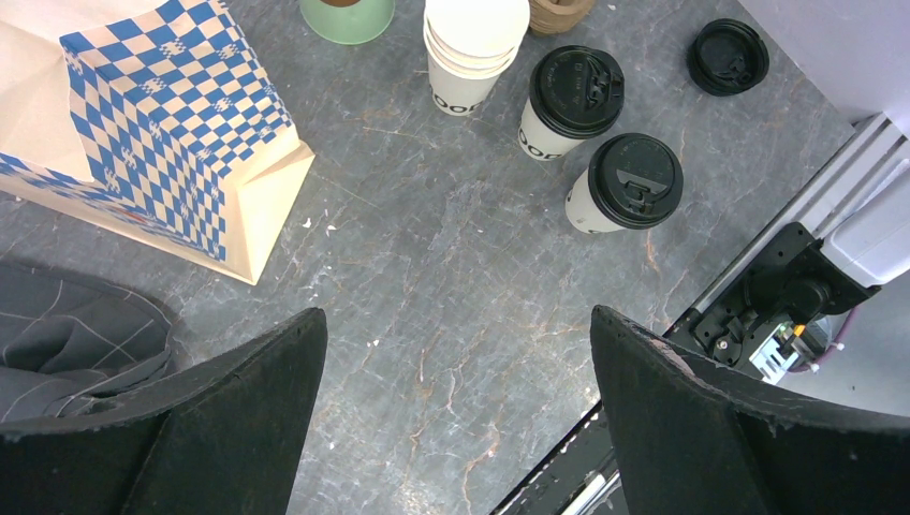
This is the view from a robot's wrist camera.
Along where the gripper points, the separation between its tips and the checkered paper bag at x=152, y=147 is 14.9 cm.
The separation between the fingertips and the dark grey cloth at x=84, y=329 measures 42.5 cm.
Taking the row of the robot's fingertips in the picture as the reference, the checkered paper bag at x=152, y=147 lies above it.
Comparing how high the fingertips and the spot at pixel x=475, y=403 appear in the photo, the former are higher.
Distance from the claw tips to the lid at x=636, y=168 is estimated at 32.6 cm.
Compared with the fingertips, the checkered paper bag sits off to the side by 18.4 cm to the left.
